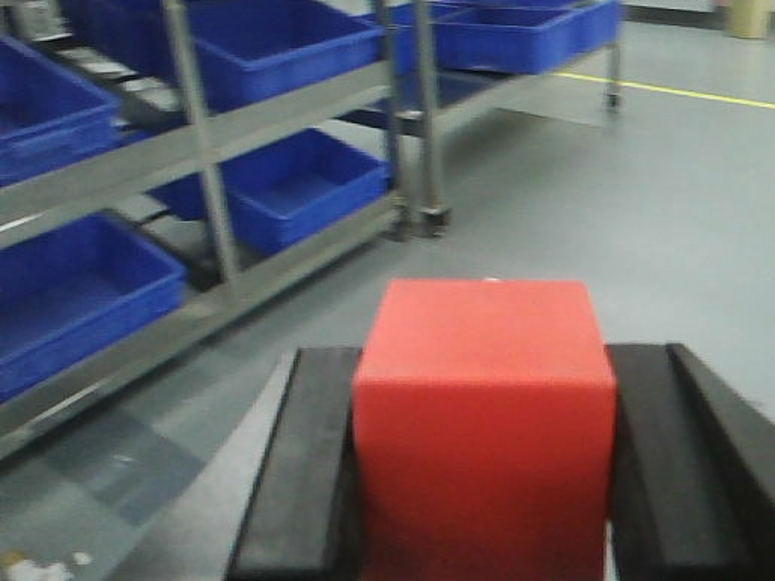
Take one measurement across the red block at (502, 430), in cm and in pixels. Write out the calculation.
Physical size ≈ 3.1 cm
Endpoints: (355, 430), (613, 430)
Apparent size = 613 - 355 = 258 px
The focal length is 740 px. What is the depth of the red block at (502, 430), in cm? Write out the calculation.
Distance from the camera = focal length × physical size / apparent size = 740 × 3.1 / 258 = 8.9 cm
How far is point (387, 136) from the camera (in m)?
2.17
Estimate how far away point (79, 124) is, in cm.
141.1
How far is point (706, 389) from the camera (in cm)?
9.4
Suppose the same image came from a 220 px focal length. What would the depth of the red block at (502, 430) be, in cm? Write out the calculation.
Distance from the camera = focal length × physical size / apparent size = 220 × 3.1 / 258 = 2.6 cm
